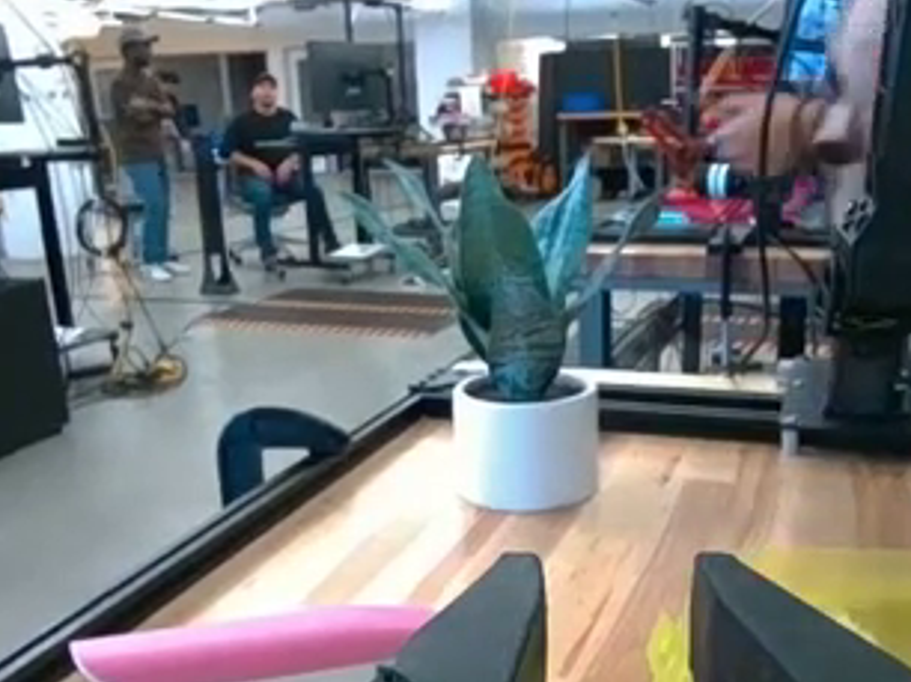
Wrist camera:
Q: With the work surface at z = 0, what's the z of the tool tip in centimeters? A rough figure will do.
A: about 20 cm
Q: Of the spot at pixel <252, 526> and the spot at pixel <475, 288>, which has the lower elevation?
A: the spot at pixel <252, 526>
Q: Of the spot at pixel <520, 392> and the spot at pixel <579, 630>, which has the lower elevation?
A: the spot at pixel <579, 630>
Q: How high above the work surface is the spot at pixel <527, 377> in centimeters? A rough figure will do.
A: about 8 cm
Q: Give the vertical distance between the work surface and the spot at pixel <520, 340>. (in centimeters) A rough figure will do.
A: about 11 cm
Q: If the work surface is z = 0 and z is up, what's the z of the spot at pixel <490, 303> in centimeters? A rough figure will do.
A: about 14 cm
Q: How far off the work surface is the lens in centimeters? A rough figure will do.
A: about 26 cm
